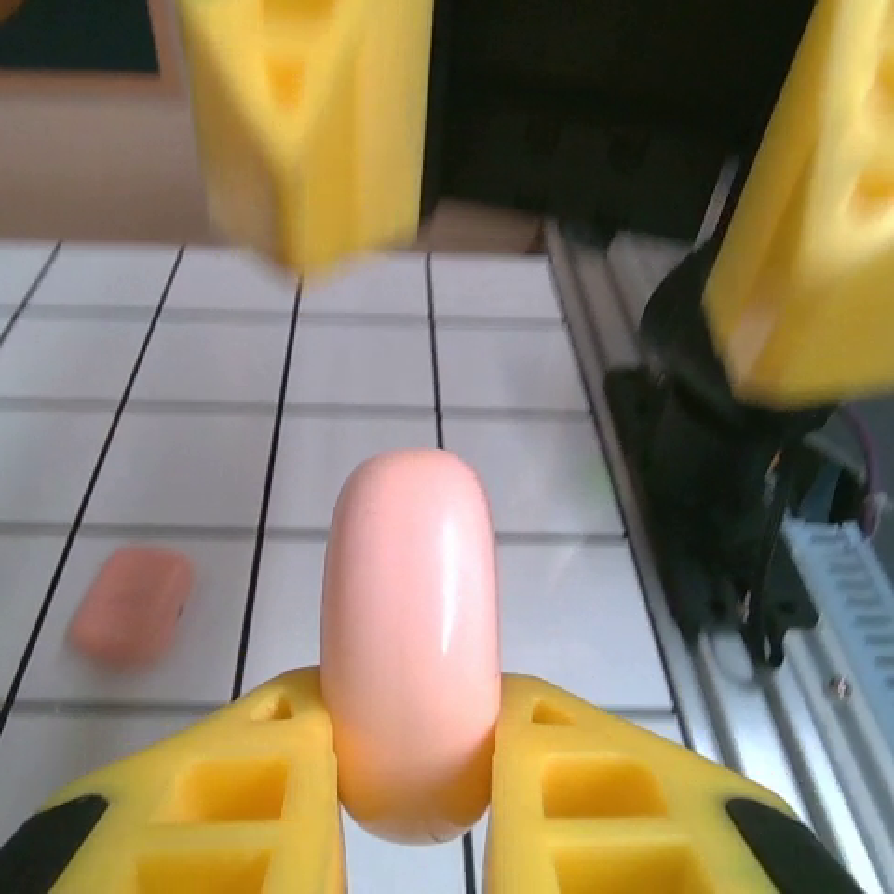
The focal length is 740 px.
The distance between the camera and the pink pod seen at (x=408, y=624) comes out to 7.4 cm.
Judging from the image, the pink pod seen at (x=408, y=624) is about 4.3 cm long.
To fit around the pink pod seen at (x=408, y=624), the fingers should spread 1.8 cm.
